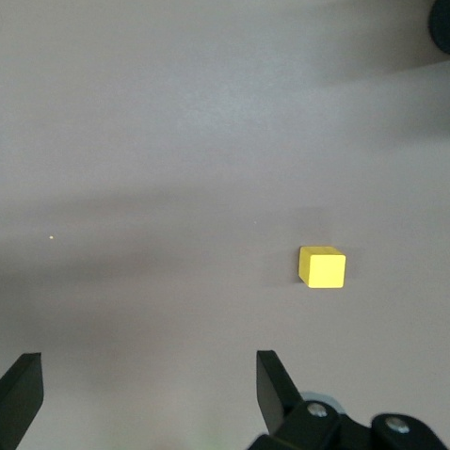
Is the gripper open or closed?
The gripper is open.
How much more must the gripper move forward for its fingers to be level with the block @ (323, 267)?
34.4 cm
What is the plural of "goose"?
Geese
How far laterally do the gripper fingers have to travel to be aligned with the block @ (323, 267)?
Right by 22.5 cm
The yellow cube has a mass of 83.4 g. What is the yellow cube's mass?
83.4 g
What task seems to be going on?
Probably picking up the yellow cube
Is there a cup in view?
No, there isn't.
